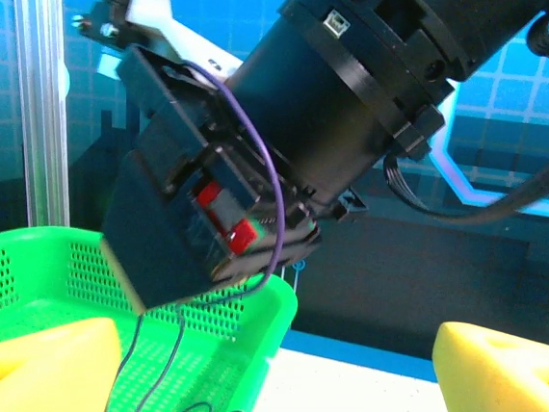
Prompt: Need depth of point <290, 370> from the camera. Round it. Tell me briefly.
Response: Approximately 42 cm.

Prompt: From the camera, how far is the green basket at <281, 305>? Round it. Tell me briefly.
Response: Roughly 37 cm.

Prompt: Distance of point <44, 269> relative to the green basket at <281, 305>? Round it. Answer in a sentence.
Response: The distance is about 32 cm.

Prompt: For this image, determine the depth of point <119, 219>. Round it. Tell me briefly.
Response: Around 13 cm.

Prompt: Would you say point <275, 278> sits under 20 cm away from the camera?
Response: No.

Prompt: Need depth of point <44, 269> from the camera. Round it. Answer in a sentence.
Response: The camera is 48 cm from point <44, 269>.

